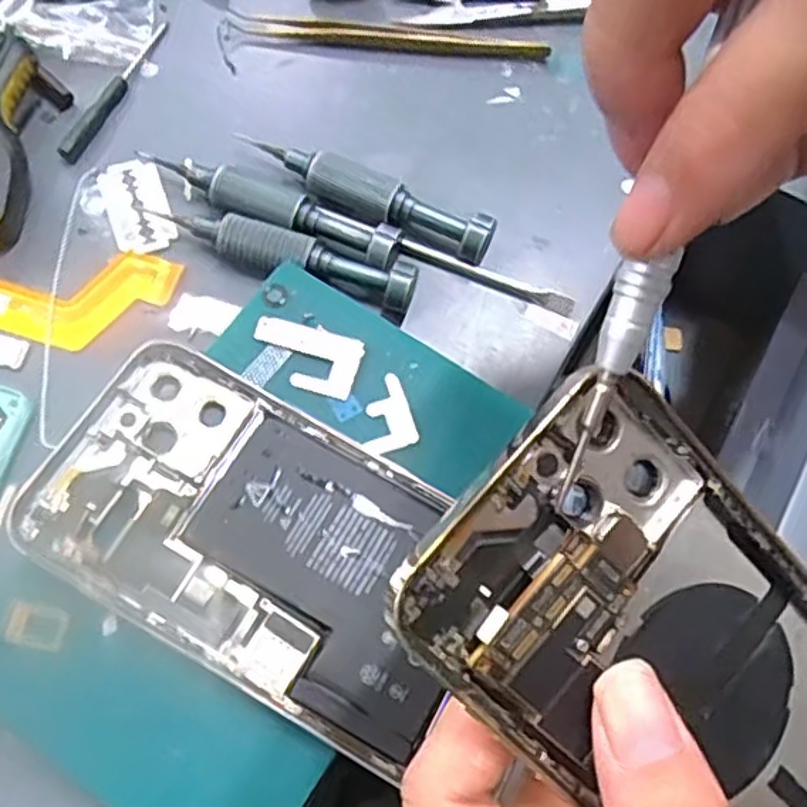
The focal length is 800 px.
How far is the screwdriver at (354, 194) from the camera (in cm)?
30.4
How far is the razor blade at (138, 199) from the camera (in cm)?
30.2
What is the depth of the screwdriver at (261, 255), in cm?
29.0
